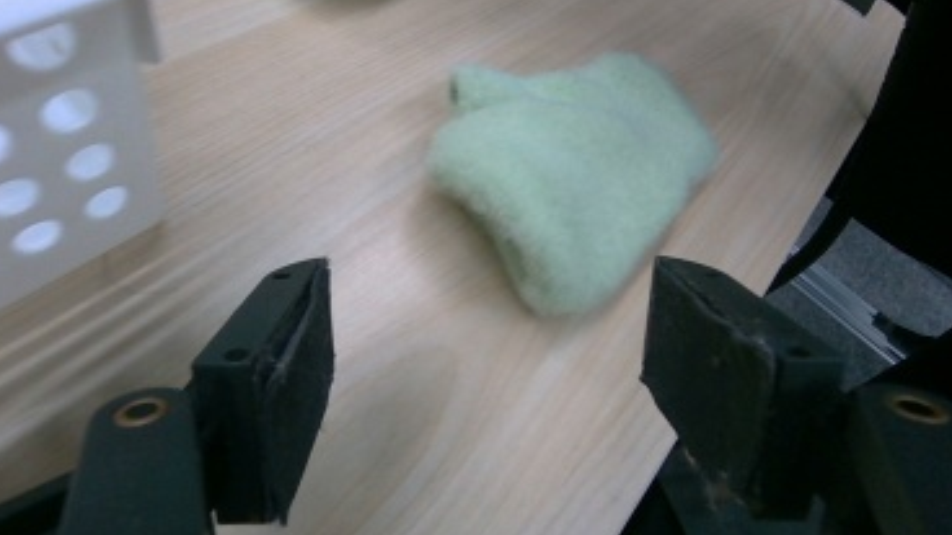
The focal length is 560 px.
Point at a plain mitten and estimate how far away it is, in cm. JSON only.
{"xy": [573, 179], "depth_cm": 15.9}
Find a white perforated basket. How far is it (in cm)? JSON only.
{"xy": [14, 140], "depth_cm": 9.5}
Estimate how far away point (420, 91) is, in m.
0.20
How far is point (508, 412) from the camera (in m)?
0.15
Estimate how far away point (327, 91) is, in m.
0.19
